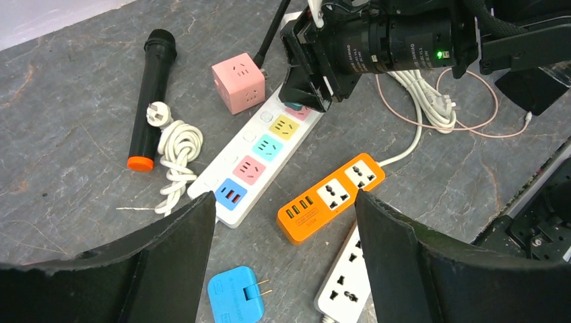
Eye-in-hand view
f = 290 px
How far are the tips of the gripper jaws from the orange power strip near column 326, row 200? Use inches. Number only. 9.5
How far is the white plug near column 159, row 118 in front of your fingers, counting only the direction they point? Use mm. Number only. 220
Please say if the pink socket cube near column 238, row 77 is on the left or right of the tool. left
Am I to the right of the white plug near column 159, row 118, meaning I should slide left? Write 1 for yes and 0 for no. 1
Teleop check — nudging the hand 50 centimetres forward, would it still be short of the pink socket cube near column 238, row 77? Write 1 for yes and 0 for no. 0
